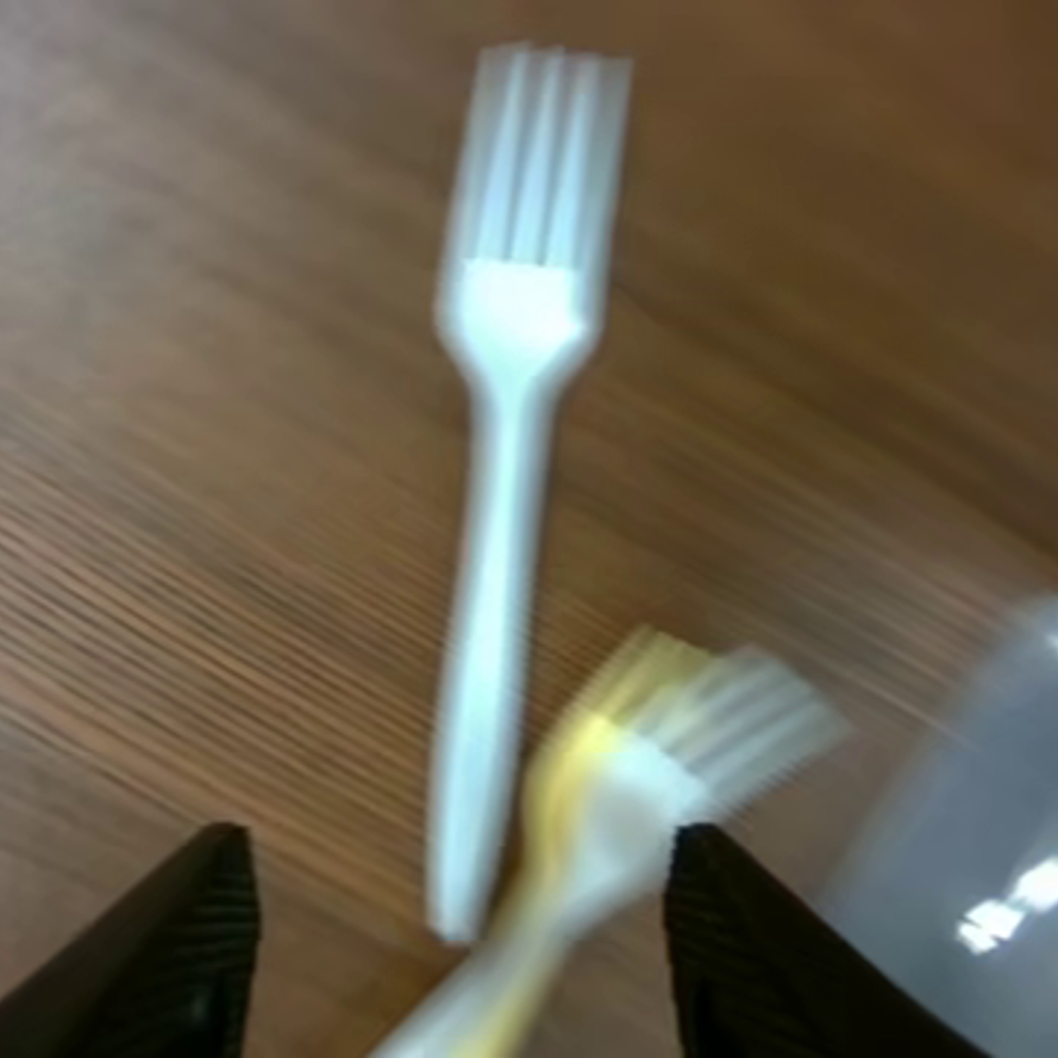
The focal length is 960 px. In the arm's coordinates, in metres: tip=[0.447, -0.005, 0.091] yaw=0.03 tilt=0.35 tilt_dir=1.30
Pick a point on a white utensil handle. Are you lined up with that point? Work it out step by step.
White utensil handle: pixel (486, 648)
Spot straight below the gripper: (410, 632)
Offset right in the image ≈ 0.015 m
Offset up in the image ≈ -0.003 m
Image right, in the arm's axes = (cos(yaw), sin(yaw)) = (cos(0.03), sin(0.03)) = (1.000, 0.030)
Image up, in the arm's axes = (-sin(yaw), cos(yaw)) = (-0.030, 1.000)
Move = offset right × image right + offset up × image up = 0.015 × (1.000, 0.030) + (-0.003) × (-0.030, 1.000) = (0.015, -0.003) m
New position = tip + move = (0.447, -0.005) + (0.015, -0.003) = (0.462, -0.008) m
Distance to move = √(0.015² + (-0.003)²) = 0.015 m
Lined up (within 0.02 m)? 0.015 < 0.02, so yes
